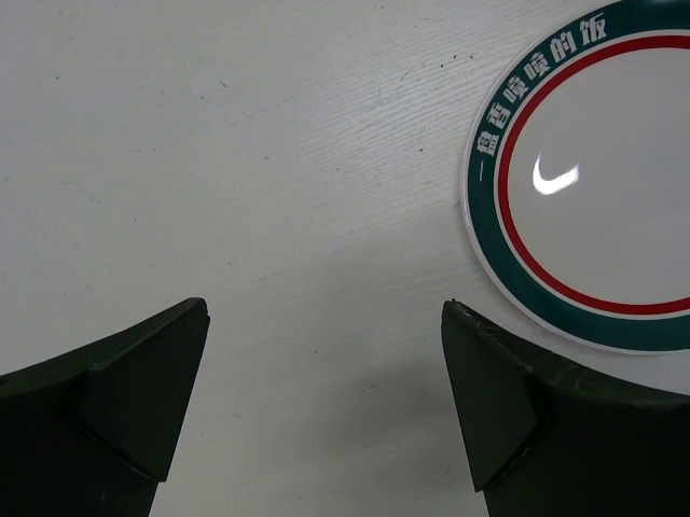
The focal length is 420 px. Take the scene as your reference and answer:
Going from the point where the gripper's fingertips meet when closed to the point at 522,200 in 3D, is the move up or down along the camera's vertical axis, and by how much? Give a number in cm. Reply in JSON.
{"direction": "up", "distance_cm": 5.1}

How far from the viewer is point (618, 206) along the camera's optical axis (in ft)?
0.733

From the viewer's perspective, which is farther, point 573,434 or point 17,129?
point 17,129

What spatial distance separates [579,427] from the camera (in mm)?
66

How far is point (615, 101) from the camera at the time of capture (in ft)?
0.720

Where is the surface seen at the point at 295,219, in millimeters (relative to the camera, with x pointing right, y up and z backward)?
(-26, 28, -271)

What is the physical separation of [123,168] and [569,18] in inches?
11.45

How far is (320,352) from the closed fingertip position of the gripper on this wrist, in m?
0.132

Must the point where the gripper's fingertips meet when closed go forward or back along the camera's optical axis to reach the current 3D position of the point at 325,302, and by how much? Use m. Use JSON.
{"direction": "forward", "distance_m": 0.121}

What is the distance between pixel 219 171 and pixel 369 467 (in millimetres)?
218

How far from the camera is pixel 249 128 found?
27.4 centimetres

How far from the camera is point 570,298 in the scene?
231 mm

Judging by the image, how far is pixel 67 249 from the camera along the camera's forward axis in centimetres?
31.8

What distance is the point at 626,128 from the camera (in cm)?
21.9

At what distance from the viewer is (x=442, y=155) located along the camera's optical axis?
0.247m

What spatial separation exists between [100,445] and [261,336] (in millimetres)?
201

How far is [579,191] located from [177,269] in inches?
10.08

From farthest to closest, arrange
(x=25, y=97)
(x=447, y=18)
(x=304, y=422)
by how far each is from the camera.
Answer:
(x=25, y=97) → (x=304, y=422) → (x=447, y=18)

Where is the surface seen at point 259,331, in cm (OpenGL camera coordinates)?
(-5.2, -4.6, -28.4)

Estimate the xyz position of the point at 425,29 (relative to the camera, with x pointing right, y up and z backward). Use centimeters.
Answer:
(5.1, 13.5, -24.4)

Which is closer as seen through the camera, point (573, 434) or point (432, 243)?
point (573, 434)

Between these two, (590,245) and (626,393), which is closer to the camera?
(626,393)

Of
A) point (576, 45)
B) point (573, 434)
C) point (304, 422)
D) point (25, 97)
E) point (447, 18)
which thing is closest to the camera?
point (573, 434)

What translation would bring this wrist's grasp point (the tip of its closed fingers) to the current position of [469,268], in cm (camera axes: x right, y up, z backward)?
(8.3, 1.3, -9.8)

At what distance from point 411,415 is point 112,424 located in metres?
0.208

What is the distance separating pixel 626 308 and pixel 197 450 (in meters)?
0.289

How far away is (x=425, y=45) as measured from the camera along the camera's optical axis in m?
0.244
